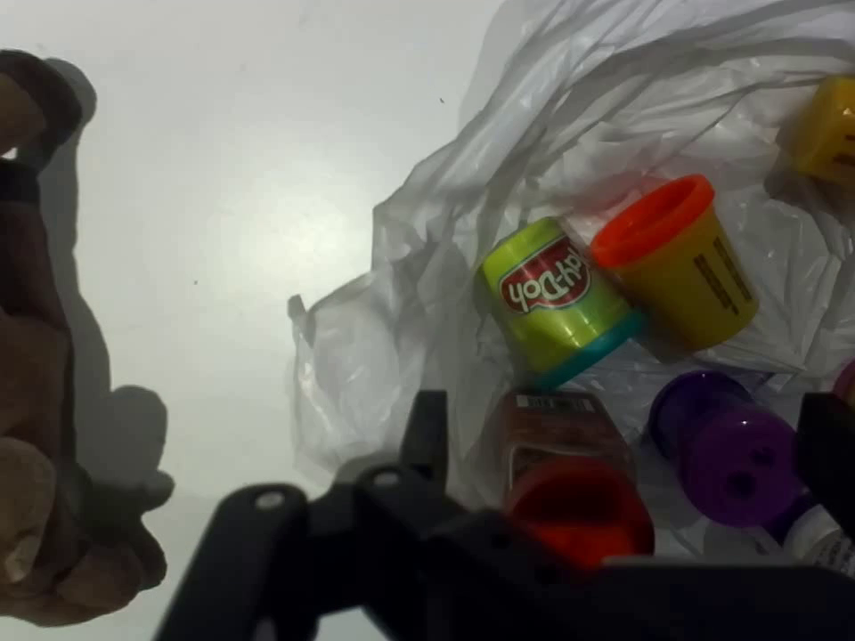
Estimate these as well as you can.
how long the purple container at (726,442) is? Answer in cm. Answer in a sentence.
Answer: The true length of the purple container at (726,442), not its pixel size, is 6.8 cm.
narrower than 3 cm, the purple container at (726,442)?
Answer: no
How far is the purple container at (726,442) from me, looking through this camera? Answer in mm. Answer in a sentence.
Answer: The z-distance from the camera to the purple container at (726,442) is 233 mm.
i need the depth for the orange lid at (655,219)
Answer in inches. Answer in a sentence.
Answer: Measured from the camera, the orange lid at (655,219) is 9.8 in away.
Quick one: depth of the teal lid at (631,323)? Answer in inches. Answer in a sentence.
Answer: The range from the camera to the teal lid at (631,323) is 9.4 in.
